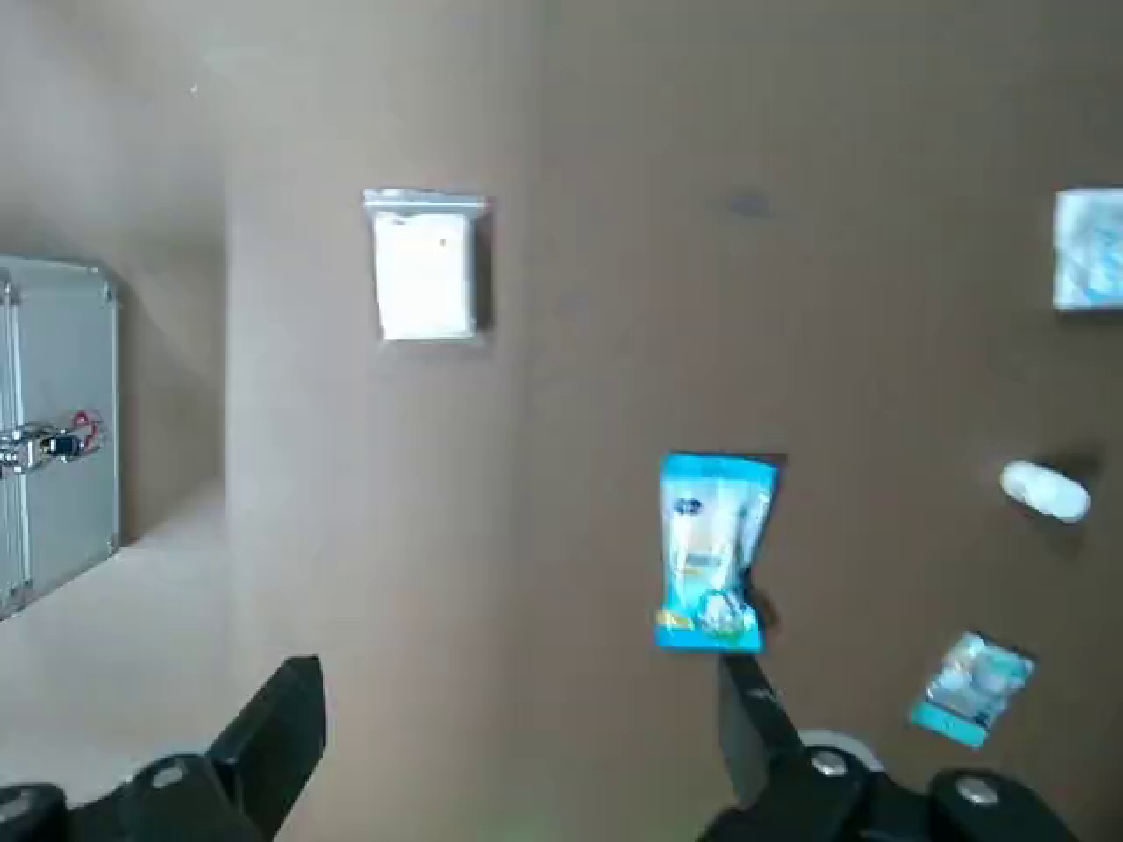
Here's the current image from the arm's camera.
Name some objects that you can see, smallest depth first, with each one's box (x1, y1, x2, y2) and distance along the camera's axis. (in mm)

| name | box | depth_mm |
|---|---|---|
| silver metal case | [0, 256, 119, 619] | 491 |
| white oval object | [1000, 461, 1091, 523] | 530 |
| white packet | [363, 189, 491, 342] | 531 |
| small blue packet | [656, 453, 779, 653] | 577 |
| small blue packet | [911, 633, 1035, 749] | 607 |

